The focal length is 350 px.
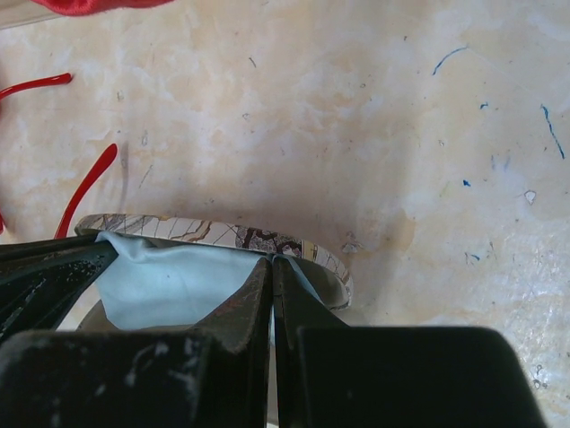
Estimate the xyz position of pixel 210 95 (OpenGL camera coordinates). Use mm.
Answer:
(-46, 72, -215)

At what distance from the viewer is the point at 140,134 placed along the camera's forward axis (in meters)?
0.239

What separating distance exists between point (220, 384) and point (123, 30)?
0.272 m

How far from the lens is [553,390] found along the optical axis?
0.151m

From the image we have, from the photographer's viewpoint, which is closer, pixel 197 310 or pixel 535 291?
pixel 535 291

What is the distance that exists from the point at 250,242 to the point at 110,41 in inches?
7.70

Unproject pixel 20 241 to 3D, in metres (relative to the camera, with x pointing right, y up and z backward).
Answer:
(-0.226, -0.024, -0.296)

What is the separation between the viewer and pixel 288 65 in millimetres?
195

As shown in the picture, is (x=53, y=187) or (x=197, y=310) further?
(x=53, y=187)

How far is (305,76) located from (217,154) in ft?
0.227

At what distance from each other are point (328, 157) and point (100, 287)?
0.495 feet

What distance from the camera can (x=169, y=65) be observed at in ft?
0.744

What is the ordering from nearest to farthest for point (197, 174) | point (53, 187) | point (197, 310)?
point (197, 310) < point (197, 174) < point (53, 187)

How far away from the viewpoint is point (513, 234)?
0.509ft

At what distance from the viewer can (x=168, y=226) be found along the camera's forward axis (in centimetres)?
16.9

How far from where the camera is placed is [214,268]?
0.184 metres

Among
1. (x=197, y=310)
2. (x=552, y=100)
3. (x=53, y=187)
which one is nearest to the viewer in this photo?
(x=552, y=100)

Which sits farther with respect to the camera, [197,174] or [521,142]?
[197,174]

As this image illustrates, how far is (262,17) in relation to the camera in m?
0.200

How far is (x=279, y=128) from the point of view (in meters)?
0.198

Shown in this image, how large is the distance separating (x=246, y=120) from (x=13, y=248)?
13.4 cm

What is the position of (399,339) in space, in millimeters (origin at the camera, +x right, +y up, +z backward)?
(11, -12, -34)

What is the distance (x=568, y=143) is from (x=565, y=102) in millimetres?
17
